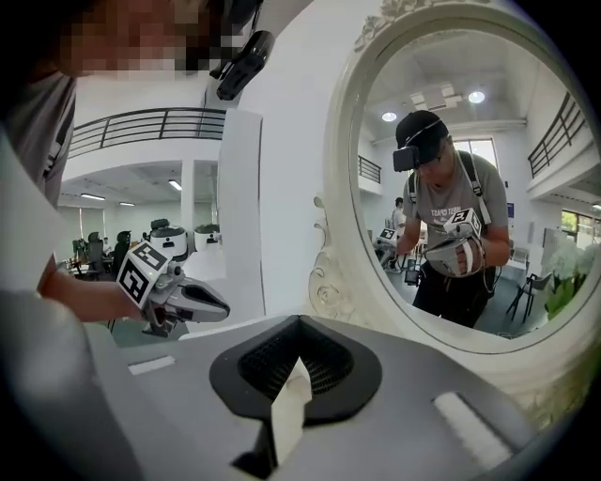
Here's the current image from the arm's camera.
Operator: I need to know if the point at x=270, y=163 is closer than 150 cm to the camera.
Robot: Yes.
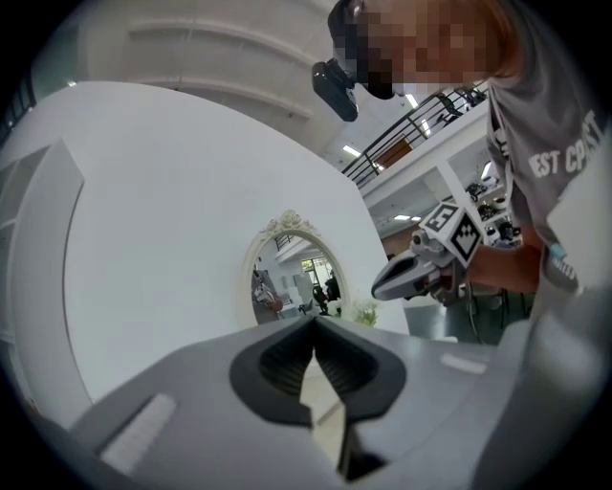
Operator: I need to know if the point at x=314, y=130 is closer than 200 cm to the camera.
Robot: No.
